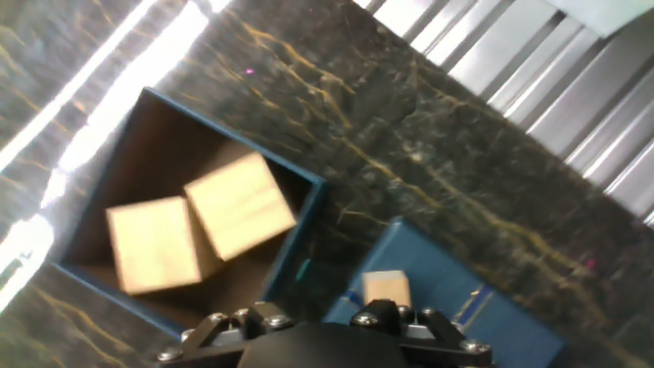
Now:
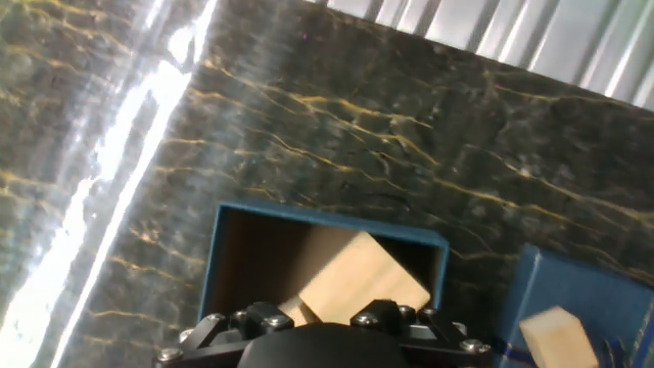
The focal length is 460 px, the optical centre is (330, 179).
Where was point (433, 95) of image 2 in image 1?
[364, 67]
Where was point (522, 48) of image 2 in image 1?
[448, 53]
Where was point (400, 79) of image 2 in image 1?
[341, 43]
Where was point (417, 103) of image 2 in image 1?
[348, 69]
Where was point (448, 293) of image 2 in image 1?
[320, 235]
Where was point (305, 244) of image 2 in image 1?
[214, 156]
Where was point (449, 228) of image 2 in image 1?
[340, 183]
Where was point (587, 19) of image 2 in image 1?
[513, 46]
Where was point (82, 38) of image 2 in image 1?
out of view
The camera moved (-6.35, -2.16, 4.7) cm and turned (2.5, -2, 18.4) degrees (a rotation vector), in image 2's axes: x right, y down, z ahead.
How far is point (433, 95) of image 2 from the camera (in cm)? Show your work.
Same point in image 1: (364, 67)
Lens distortion: small
Corrected for the turn = (364, 67) rotated by (-2.5, 2, -18.4) degrees = (346, 80)
Shift in x = 346 − 433 = -87 px
Pixels from centre = 346 − 330 = 16 px
Depth = (focal length × move right − pixels from centre × move ahead) / shift = (460 × (-6.35) − 16 × 4.7) / (-87) = (-2921 − 75.2) / (-87) = -2996.2 / (-87) = 34.4 cm
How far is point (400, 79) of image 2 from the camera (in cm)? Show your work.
Same point in image 1: (341, 43)
Lens distortion: small
Corrected for the turn = (341, 43) rotated by (-2.5, 2, -18.4) degrees = (317, 65)
Shift in x = 317 − 400 = -83 px
Pixels from centre = 317 − 330 = -13 px
Depth = (focal length × move right − pixels from centre × move ahead) / shift = (460 × (-6.35) − (-13) × 4.7) / (-83) = (-2921 − (-61.1)) / (-83) = -2859.9 / (-83) = 34.5 cm
